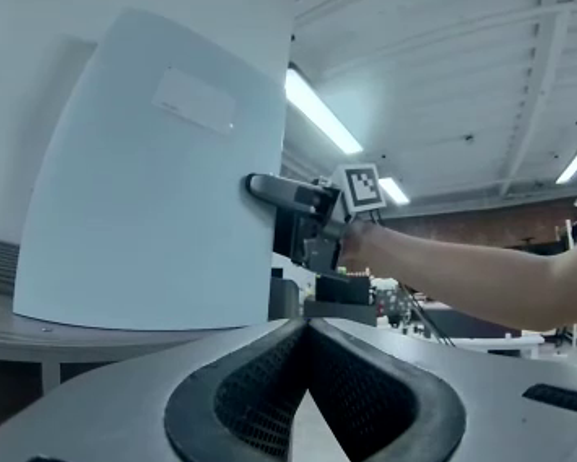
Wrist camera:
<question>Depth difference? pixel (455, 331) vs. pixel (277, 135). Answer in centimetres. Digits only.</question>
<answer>139.6</answer>
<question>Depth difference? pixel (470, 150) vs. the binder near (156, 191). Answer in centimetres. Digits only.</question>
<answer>242.4</answer>
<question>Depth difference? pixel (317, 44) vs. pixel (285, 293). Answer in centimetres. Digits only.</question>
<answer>116.5</answer>
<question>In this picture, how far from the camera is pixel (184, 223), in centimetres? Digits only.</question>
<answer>22.5</answer>
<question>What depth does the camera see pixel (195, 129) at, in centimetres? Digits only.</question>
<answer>23.1</answer>
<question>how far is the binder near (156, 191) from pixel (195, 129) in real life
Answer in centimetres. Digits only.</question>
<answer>7.7</answer>
